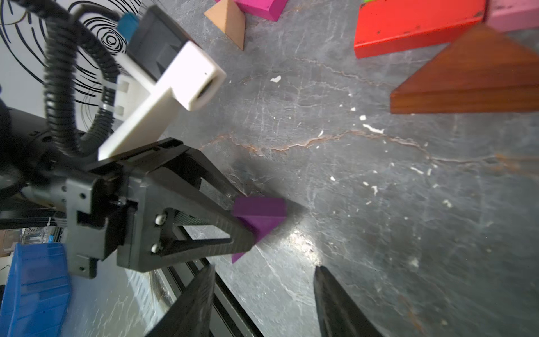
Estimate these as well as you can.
To be level with the purple triangle at (260, 216), the gripper must still advance 0.044 m.
The side offset from the fingertips to the purple triangle at (260, 216) works out to 0.004 m left.
